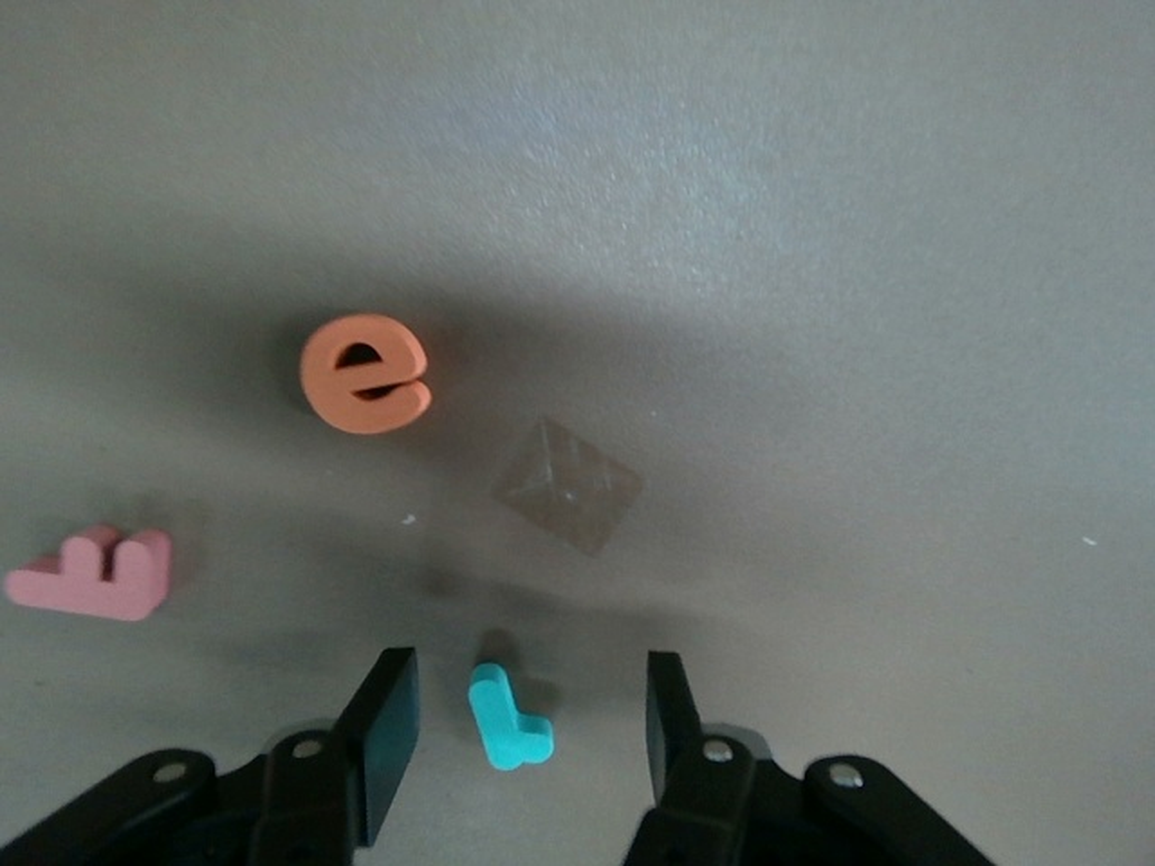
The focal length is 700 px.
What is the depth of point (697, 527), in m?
0.167
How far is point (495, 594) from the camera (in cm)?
16.9
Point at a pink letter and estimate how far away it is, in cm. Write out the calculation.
Pixel: (96, 571)
Opposite edges: (84, 614), (92, 528)
Span in pixels = √((92 - 84)² + (614 - 528)²) = 86 px
Physical span ≈ 2.0 cm
Depth = focal length · physical span / span in pixels = 700 · 2.0 / 86 = 16.3 cm
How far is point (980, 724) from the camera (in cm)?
18.3
